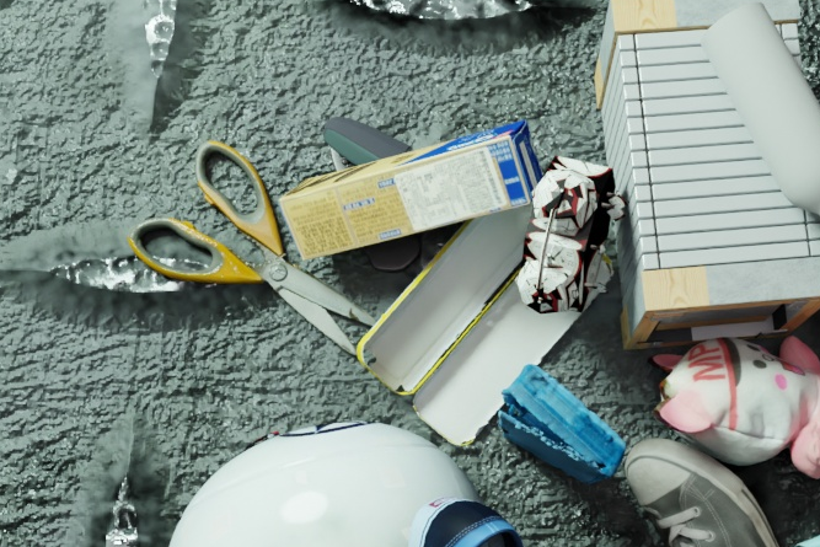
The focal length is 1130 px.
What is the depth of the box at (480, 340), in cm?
94.3
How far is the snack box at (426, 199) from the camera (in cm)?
89.6
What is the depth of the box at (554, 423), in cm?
83.5
